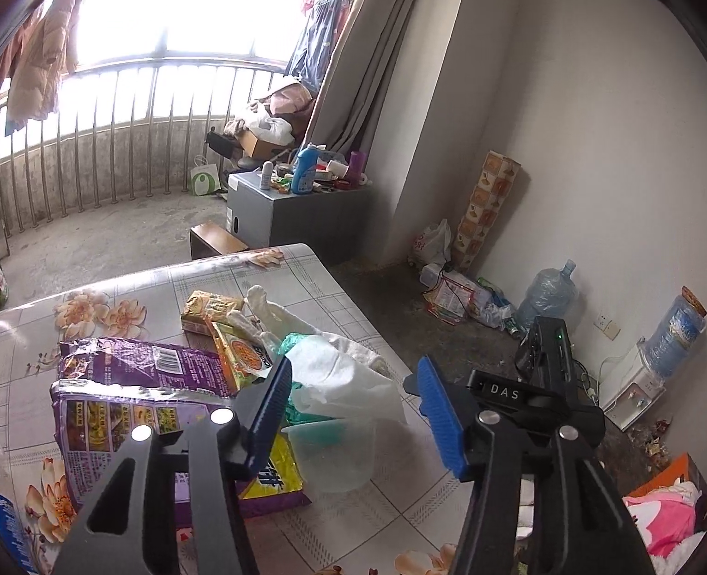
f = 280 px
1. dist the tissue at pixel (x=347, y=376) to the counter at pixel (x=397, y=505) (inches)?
5.4
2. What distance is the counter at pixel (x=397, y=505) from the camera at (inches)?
7.9
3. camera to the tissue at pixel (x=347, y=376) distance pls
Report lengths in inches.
8.4
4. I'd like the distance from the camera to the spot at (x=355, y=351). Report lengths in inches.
13.2
